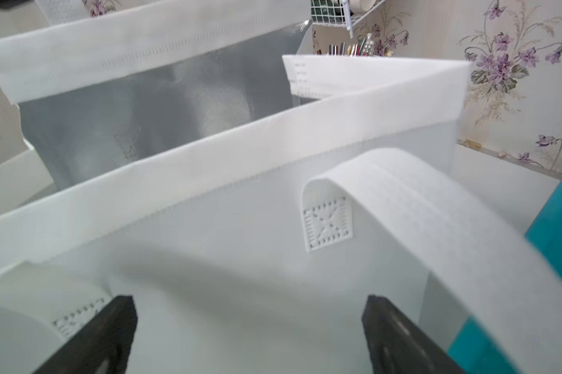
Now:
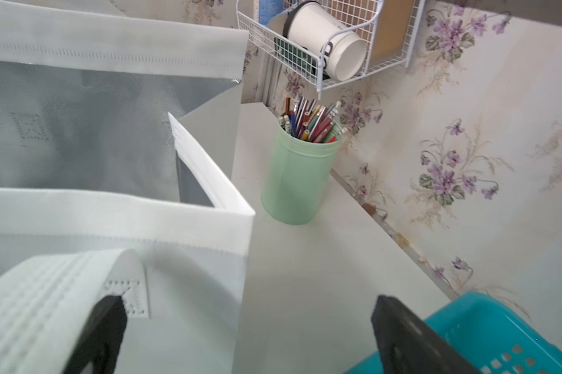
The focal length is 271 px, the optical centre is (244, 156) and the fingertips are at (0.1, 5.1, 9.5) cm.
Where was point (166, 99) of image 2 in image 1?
[245, 67]
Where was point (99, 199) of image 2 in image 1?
[313, 108]
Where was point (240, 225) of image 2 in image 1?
[454, 82]
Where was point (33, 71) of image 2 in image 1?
[126, 83]
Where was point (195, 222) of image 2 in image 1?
[406, 97]
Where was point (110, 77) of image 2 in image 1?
[194, 63]
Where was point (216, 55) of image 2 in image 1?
[286, 1]
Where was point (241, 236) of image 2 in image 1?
[453, 94]
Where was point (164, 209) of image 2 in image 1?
[377, 95]
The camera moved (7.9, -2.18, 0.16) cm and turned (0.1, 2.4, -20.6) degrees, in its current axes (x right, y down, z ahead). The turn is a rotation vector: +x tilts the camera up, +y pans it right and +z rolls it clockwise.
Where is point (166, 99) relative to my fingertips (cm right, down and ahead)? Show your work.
Same point in image 1: (245, 67)
Lens distortion: small
Without the rotation = (245, 67) rotated by (-0.1, -2.4, 20.6) degrees = (265, 72)
Shift in x = 265 - 166 = 99 px
Pixels from centre = 265 - 244 = 21 px
Depth = (focal length * move right - pixels from centre * move ahead) / shift = (271 * 7.9 - 21 * 0.16) / 99 = (2140.9 - 3.36) / 99 = 2137.54 / 99 = 21.6 cm
Right of the camera ≈ -6.3 cm
Down from the camera ≈ -4.3 cm
From the fingertips = (right, down, depth) - fingertips = (-6.3, -4.3, 21.6) - (0.1, 5.1, 9.5) = (-6.4, -9.4, 12.1) cm
Between the fingers? no
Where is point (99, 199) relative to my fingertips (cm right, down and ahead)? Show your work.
Same point in image 1: (313, 108)
Lens distortion: small
Without the rotation = (313, 108) rotated by (-0.1, -2.4, 20.6) degrees = (313, 134)
Shift in x = 313 - 99 = 214 px
Pixels from centre = 313 - 244 = 69 px
Depth = (focal length * move right - pixels from centre * move ahead) / shift = (271 * 7.9 - 69 * 0.16) / 214 = (2140.9 - 11.04) / 214 = 2129.86 / 214 = 10.0 cm
Right of the camera = (x - centre x) * depth / focal length = (99 - 244) * 10.0 / 271 = -5.4 cm
Down from the camera = (y - centre y) * depth / focal length = (199 - 156) * 10.0 / 271 = 1.6 cm
From the fingertips = (right, down, depth) - fingertips = (-5.4, 1.6, 10.0) - (0.1, 5.1, 9.5) = (-5.5, -3.5, 0.5) cm
Between the fingers? no
